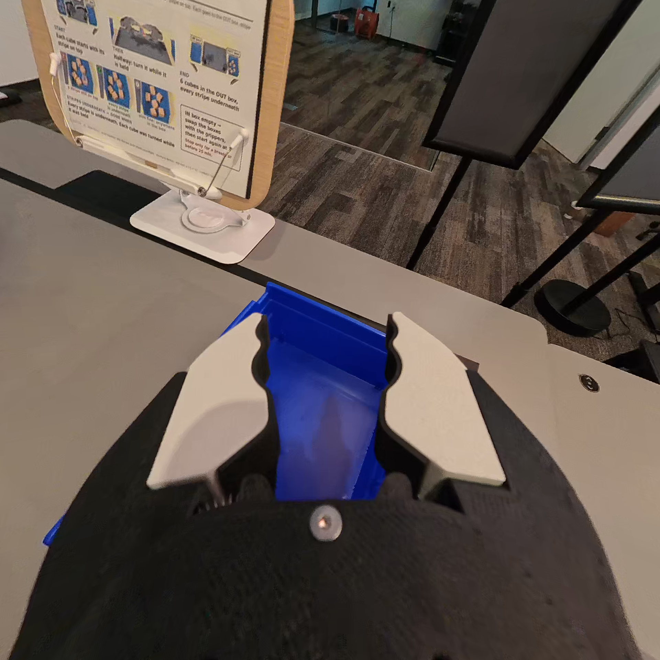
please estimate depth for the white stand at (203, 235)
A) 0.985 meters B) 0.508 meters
B
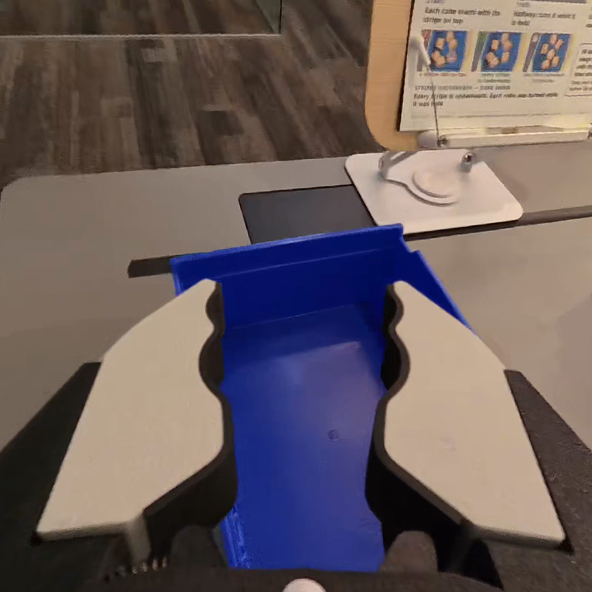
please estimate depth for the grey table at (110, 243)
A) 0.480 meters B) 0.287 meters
A
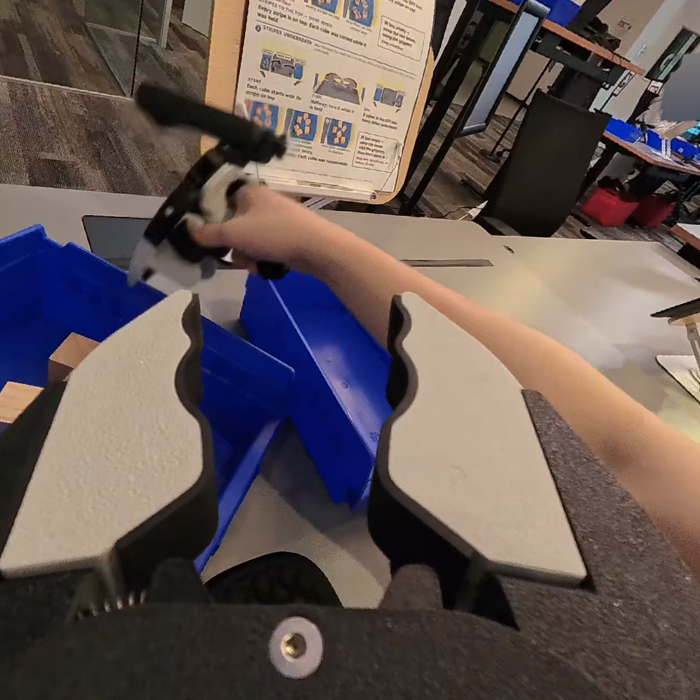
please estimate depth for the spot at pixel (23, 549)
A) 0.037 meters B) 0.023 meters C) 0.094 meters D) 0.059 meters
D
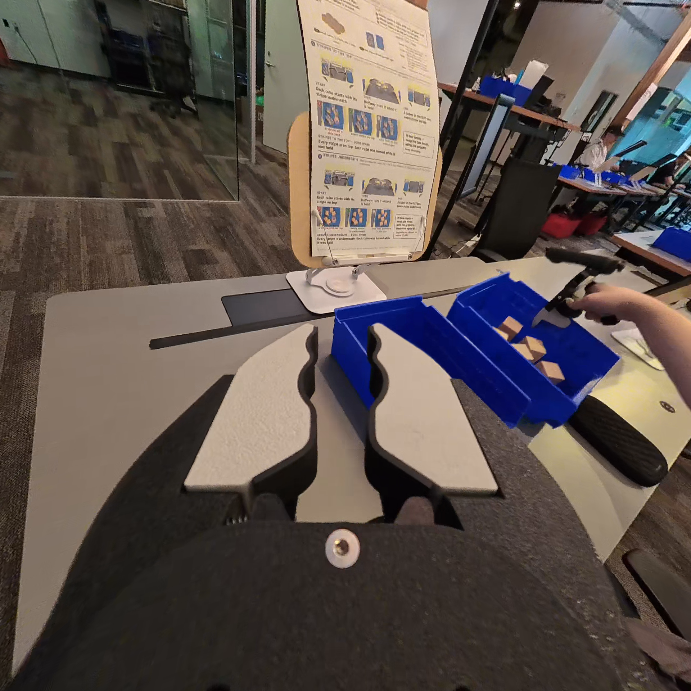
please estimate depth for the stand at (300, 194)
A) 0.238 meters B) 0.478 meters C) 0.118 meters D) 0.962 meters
B
